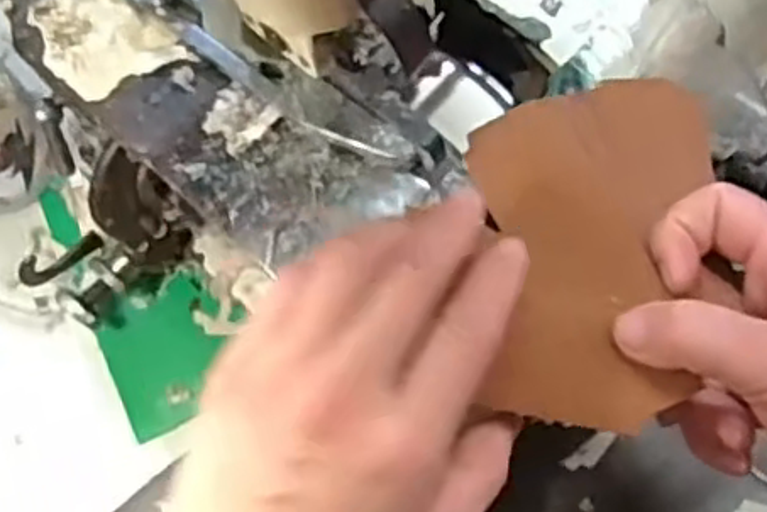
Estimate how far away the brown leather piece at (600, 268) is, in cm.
33.9
